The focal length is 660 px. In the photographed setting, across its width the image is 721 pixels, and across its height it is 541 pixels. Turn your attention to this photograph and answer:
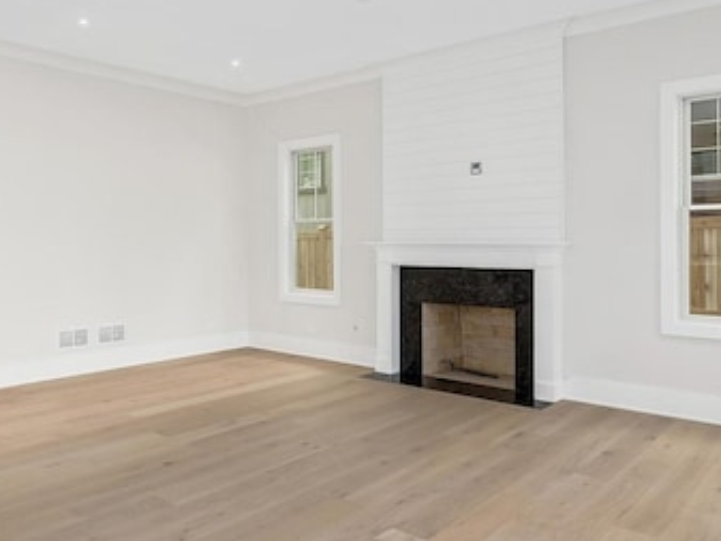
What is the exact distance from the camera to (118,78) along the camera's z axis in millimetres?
6122

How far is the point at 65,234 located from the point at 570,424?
176 inches

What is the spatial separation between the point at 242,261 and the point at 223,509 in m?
4.64

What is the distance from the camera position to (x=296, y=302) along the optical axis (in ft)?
23.5

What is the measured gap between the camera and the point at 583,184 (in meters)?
5.28

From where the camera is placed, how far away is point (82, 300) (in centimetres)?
592

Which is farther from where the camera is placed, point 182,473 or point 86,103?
point 86,103

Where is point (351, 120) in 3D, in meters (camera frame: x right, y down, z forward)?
(-0.11, -1.52, 6.61)

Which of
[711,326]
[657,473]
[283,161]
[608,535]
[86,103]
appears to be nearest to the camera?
[608,535]

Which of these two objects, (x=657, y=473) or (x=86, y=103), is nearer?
(x=657, y=473)

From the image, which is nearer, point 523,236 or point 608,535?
point 608,535

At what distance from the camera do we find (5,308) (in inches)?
210

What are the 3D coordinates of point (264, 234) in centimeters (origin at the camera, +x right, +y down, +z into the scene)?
(-112, -42, 742)

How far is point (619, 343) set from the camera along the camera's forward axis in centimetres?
515

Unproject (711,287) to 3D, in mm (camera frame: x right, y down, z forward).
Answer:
(2425, 107, 4962)

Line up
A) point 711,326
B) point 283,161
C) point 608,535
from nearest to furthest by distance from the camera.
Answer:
point 608,535 < point 711,326 < point 283,161

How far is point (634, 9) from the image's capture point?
494 centimetres

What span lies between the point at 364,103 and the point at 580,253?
254 centimetres

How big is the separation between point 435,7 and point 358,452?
3.14 m

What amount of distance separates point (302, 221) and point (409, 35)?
2.50 meters

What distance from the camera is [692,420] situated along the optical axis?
4851mm

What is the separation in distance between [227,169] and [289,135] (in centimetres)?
82

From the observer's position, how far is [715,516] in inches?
129
